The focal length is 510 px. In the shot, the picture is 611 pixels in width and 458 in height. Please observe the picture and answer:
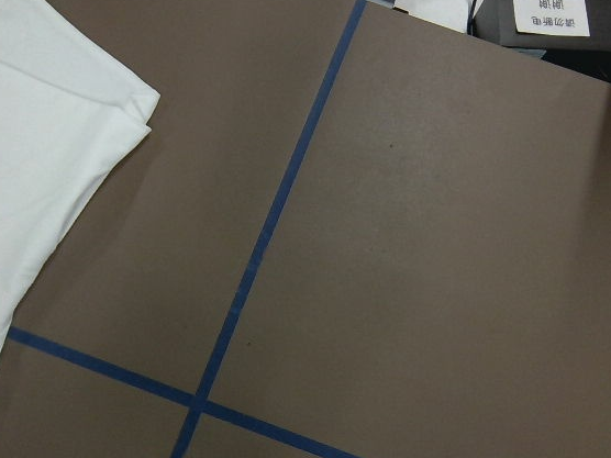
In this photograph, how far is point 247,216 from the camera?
1.435 feet

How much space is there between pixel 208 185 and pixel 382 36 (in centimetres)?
21.9

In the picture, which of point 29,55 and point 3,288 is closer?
point 3,288

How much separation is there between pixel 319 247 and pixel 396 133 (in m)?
0.128

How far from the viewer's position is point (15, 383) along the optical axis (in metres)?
0.392

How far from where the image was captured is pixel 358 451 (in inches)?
15.57

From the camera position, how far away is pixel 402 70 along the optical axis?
48.0 cm

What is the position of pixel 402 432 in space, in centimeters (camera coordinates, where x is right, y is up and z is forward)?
(7.7, -16.1, 40.1)

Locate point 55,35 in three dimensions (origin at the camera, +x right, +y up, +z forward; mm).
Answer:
(-231, 179, 469)

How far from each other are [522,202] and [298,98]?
222 millimetres

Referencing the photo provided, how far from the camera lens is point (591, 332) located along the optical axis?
429 mm

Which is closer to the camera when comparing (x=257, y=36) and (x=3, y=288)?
(x=3, y=288)

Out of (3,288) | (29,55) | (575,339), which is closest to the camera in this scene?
(3,288)

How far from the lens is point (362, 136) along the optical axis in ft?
1.514

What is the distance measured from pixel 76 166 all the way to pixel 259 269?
0.586 ft

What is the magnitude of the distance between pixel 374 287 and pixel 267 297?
90 mm

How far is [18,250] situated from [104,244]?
66 mm

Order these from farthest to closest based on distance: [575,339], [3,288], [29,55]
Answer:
[29,55]
[575,339]
[3,288]

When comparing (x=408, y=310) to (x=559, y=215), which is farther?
(x=559, y=215)

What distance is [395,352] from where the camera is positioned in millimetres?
416

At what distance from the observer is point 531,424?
1.338 ft

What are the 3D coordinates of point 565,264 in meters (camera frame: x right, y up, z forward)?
(0.226, -0.031, 0.442)

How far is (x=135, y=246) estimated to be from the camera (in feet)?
1.397
